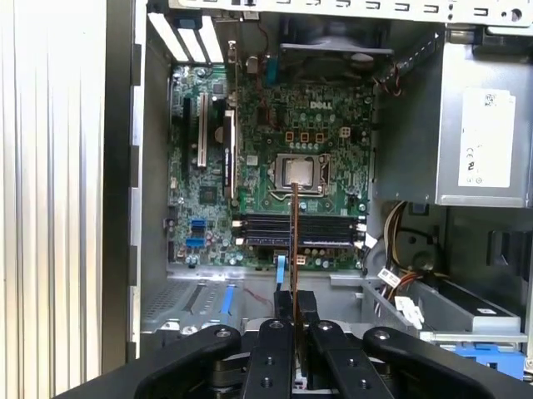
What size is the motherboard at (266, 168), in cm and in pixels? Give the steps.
Physical size ≈ 24.5 cm
Opposite edges: (169, 164), (368, 174)
Apparent size = √((368 - 169)² + (174 - 164)²) = 199 px
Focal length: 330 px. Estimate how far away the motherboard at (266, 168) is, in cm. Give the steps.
Distance = focal length · physical size / apparent size = 330 · 24.5 / 199 = 40.6 cm
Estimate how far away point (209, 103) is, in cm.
39.3
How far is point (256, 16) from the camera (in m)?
0.25
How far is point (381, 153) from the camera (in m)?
0.40
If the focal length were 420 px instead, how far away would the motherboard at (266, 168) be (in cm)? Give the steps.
Distance = focal length · physical size / apparent size = 420 · 24.5 / 199 = 51.7 cm
